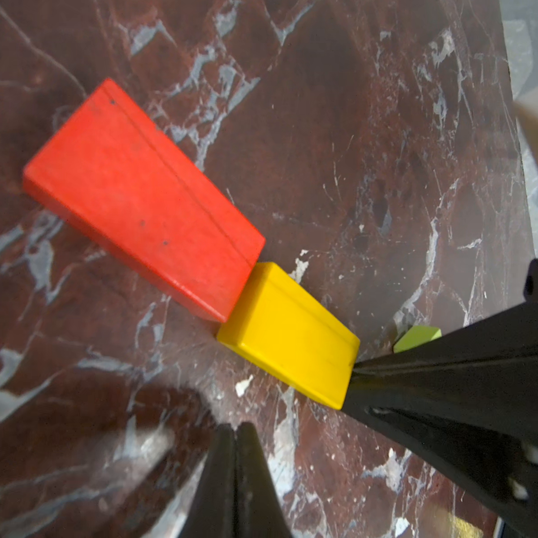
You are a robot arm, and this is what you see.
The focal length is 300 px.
Query: gripper to the red block at (108,174): go left or go right? Tell me briefly.
Result: That's left.
Query: Please report the distance between the lens and the red block at (108,174). Answer in inches. Tell me briefly.
Result: It's roughly 2.8 in from the lens.
Query: From the camera, how far is the yellow block at (281,329)? Answer in inches. Tell me briefly.
Result: 4.0 in.
Query: How far must the end effector travel sideways and vertically to aim directly at the yellow block at (281,329)? Answer in inches. Tell me briefly.
Result: Move the gripper 0.6 in right and 1.0 in up.
